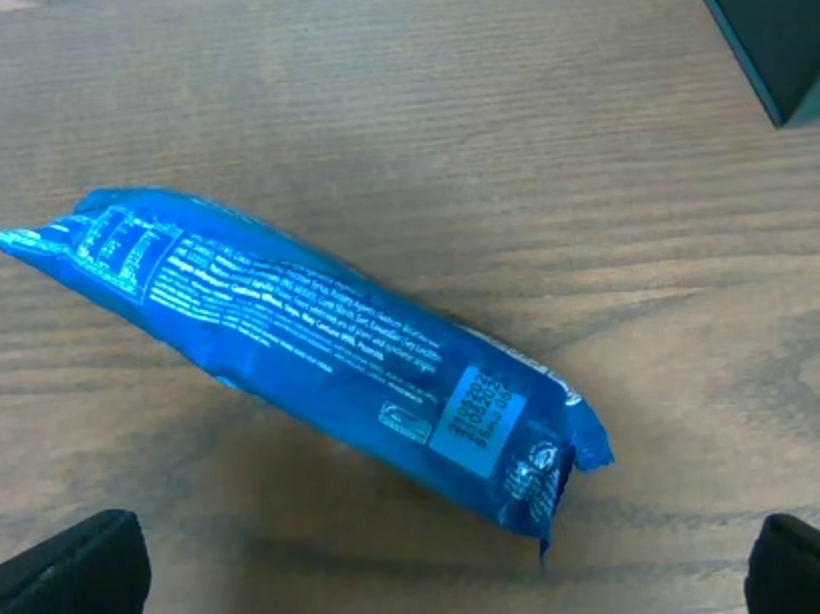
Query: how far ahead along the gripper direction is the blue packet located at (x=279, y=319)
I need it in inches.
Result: 3.4 in
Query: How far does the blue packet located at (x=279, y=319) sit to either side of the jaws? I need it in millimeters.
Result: left: 43 mm
